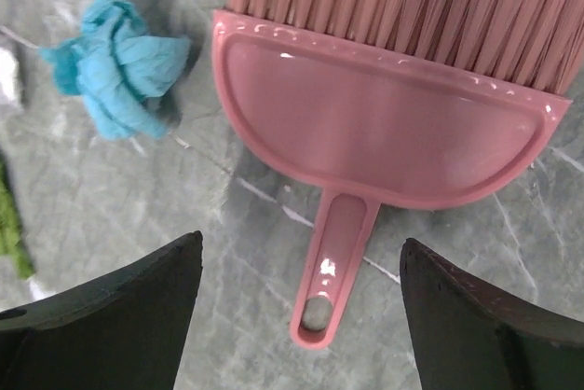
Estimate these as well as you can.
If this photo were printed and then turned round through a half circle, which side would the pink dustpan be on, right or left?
left
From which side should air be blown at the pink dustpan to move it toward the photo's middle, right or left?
right
